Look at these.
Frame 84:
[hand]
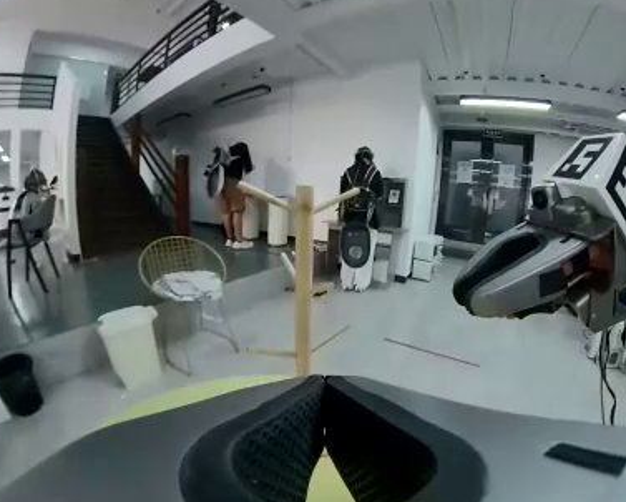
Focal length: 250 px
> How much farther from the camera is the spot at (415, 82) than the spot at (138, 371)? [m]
about 1.40 meters
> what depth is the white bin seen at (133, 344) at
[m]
about 1.16 meters
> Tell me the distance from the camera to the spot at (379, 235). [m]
about 2.83 meters
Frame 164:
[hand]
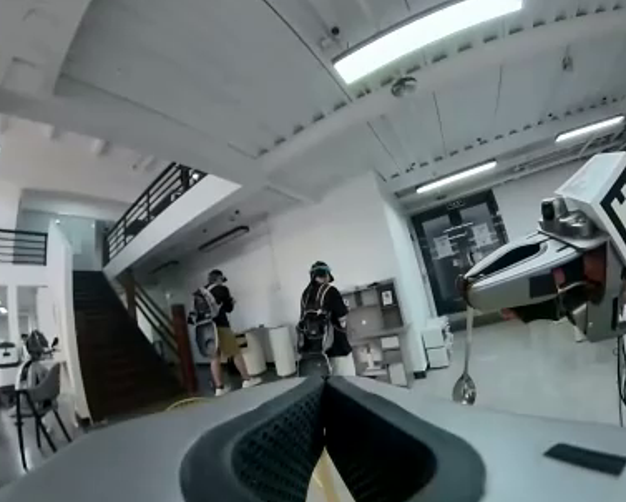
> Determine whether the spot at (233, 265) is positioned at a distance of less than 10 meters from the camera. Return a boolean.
true
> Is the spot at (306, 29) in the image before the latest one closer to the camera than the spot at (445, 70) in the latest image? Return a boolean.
false
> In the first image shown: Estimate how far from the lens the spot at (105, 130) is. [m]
about 4.34 meters
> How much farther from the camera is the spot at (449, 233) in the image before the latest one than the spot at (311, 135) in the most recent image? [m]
2.65 meters
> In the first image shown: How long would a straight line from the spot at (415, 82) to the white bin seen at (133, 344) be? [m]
about 3.70 meters
